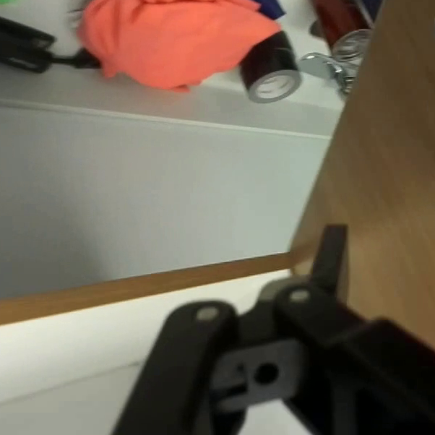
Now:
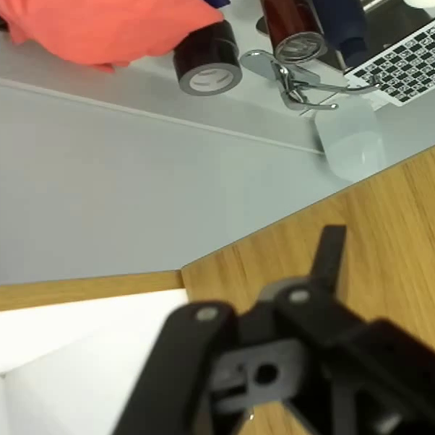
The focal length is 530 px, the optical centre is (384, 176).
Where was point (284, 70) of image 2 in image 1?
[337, 69]
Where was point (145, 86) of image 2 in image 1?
[218, 100]
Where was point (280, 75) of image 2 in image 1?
[334, 74]
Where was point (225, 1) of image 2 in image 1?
[280, 12]
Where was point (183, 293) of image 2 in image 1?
[294, 271]
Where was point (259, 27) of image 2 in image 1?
[313, 31]
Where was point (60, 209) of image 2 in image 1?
[166, 218]
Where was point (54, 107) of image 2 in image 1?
[148, 129]
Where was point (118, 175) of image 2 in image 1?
[208, 183]
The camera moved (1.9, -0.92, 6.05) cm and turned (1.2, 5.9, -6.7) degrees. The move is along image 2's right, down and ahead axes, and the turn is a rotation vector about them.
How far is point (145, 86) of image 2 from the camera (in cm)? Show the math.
Same point in image 1: (218, 100)
Lens distortion: small
Without the rotation = (218, 100) rotated by (-1.2, -5.9, 6.7) degrees = (167, 86)
Disparity in x = 167 - 145 = 22 px
Pixels from centre = 167 - 384 = -217 px
Depth = (focal length * move right - pixels from centre * move ahead) / disparity = (530 * 1.9 - (-217) * 6.05) / 22 = (1007 - (-1312.85)) / 22 = 2319.85 / 22 = 105.4 cm
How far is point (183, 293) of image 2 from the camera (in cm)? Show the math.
Same point in image 1: (294, 271)
Lens distortion: small
Without the rotation = (294, 271) rotated by (-1.2, -5.9, 6.7) degrees = (225, 270)
Disparity in x = 225 - 183 = 42 px
Pixels from centre = 225 - 384 = -159 px
Depth = (focal length * move right - pixels from centre * move ahead) / disparity = (530 * 1.9 - (-159) * 6.05) / 42 = (1007 - (-961.95)) / 42 = 1968.95 / 42 = 46.9 cm
